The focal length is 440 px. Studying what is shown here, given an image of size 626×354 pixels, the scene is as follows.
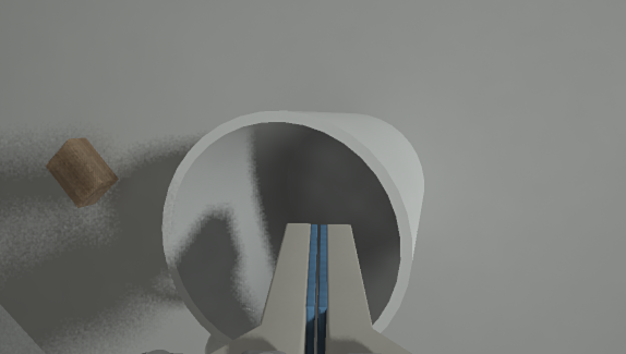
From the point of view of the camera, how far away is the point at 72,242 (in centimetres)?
28.3

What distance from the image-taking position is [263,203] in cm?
20.2

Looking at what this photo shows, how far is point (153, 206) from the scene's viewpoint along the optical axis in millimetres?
262

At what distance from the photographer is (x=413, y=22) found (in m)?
0.208

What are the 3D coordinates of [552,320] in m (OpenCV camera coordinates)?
(0.116, 0.070, 0.209)

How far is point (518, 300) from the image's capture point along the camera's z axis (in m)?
0.212

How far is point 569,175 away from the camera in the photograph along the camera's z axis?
19.9 centimetres

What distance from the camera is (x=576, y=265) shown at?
0.203 meters

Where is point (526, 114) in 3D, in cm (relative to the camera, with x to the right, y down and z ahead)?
(9.9, -2.9, 20.0)

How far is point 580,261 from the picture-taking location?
0.202 metres

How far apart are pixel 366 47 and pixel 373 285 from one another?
0.389ft

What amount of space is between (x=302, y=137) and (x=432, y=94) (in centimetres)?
6.7
